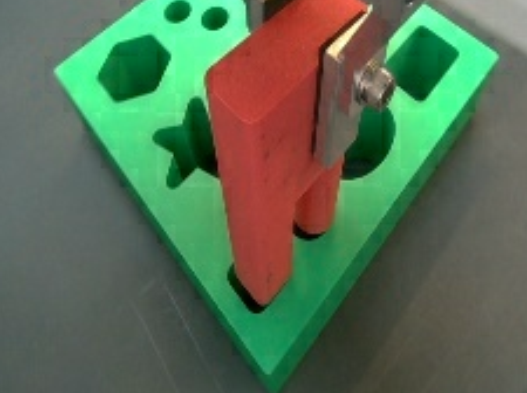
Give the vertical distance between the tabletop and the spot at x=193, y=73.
4.9 cm
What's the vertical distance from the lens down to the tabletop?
23.4 cm
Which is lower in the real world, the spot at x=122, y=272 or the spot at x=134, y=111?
the spot at x=122, y=272
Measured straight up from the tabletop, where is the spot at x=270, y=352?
4.9 cm
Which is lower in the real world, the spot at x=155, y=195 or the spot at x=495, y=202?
the spot at x=495, y=202
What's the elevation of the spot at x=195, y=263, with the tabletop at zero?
4.9 cm
